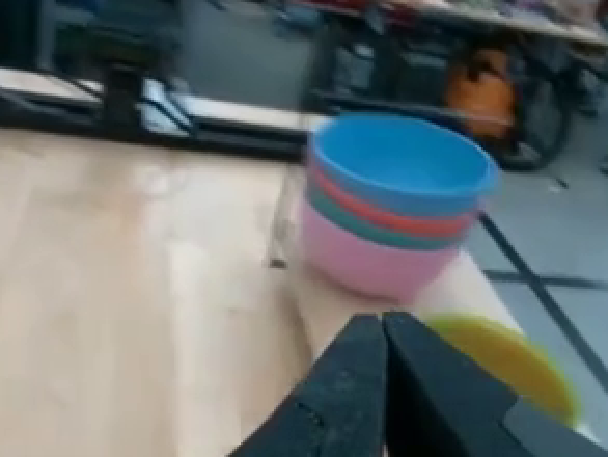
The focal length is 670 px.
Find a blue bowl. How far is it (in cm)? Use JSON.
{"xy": [411, 167], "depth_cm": 59.9}
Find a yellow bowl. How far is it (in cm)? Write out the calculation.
Pixel: (511, 358)
Endpoints: (451, 313), (579, 409)
Span in the image = √((579 − 451)² + (409 − 313)²) = 160 px
Physical span ≈ 9.8 cm
Distance from the camera = focal length × physical span ÷ span in the image = 670 × 9.8 ÷ 160 = 41.0 cm
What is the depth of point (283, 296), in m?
0.623
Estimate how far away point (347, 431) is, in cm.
6.6
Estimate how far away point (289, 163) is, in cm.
87.2
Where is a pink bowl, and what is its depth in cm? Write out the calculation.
Pixel: (378, 271)
Endpoints: (300, 238), (434, 276)
Span in the image = √((434 − 300)² + (276 − 238)²) = 139 px
Physical span ≈ 11.2 cm
Distance from the camera = focal length × physical span ÷ span in the image = 670 × 11.2 ÷ 139 = 54.0 cm
